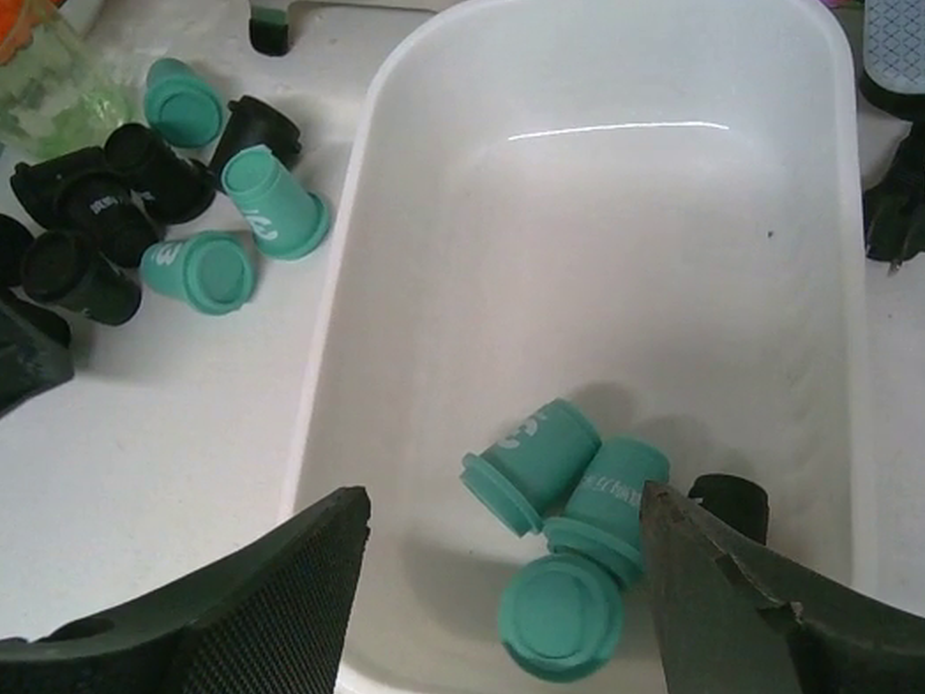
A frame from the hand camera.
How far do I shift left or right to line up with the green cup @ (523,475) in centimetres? Right by 1.2 cm.
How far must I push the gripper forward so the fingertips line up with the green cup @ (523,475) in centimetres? 5.0 cm.
